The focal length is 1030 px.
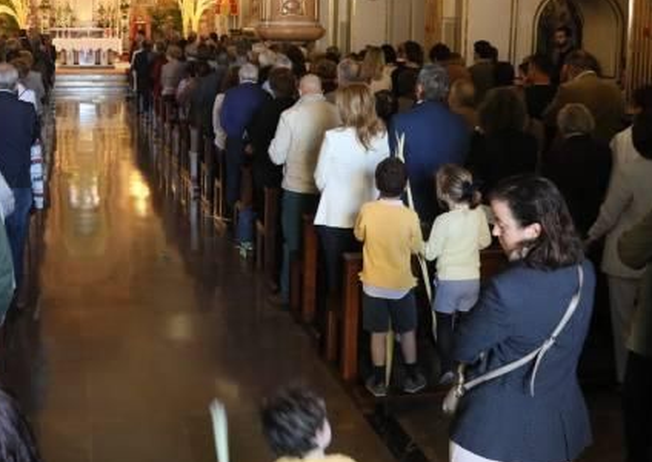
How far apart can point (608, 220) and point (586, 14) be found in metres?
10.8

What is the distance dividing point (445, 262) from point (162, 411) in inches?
64.7

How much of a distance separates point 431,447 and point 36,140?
3.84 metres

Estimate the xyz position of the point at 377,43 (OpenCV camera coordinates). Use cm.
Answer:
(92, -333, 1834)

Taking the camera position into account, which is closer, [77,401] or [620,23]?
[77,401]

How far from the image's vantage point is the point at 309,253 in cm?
680

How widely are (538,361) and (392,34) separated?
15.9 m

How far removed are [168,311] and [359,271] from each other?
1.80 meters

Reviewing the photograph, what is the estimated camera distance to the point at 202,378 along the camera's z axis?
5.86 metres

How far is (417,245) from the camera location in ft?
17.8

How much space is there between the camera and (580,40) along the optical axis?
15.4 meters

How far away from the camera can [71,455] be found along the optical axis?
15.8 feet

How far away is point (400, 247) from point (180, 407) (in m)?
1.42

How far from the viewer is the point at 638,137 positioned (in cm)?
497

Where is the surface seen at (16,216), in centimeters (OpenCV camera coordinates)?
(-206, -9, 673)

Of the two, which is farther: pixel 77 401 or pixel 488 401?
pixel 77 401

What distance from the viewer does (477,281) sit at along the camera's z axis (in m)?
5.21

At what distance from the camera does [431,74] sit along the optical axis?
20.7ft

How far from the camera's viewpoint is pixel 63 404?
5.40m

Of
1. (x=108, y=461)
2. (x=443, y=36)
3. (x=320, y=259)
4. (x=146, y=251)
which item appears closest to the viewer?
(x=108, y=461)

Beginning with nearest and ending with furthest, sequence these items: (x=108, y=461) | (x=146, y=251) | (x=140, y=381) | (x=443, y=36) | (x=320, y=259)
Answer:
(x=108, y=461) < (x=140, y=381) < (x=320, y=259) < (x=146, y=251) < (x=443, y=36)

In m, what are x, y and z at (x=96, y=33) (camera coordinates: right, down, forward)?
(-6.28, -5.40, 27.54)

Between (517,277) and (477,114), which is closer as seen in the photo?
(517,277)
